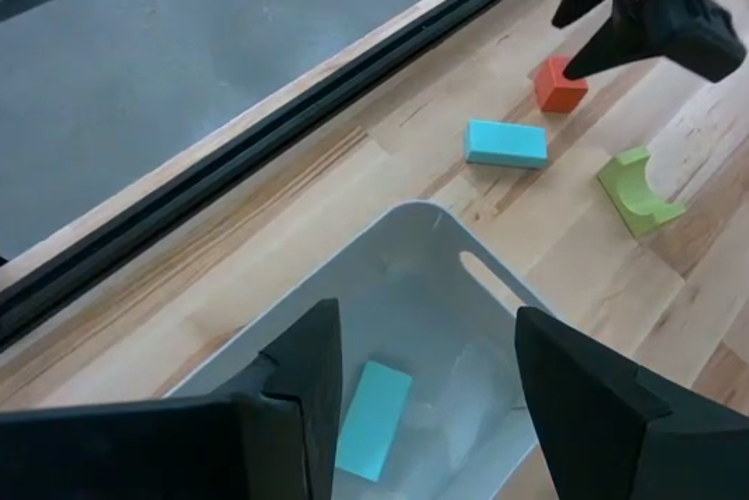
Suppose something hits the lime green block @ (645,211) on the side opposite the cyan block @ (501,142). Does the lime green block @ (645,211) move right or left in the image? Return JSON.

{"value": "left"}

If a marble started at the cyan block @ (501,142) and rolled straight toward the left edge of the photo, would it cross the photo's centre line? Return JSON.

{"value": "yes"}

I want a half-size crop that excludes the lime green block @ (645,211). Which half do I discard, right or left? Return JSON.

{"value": "right"}

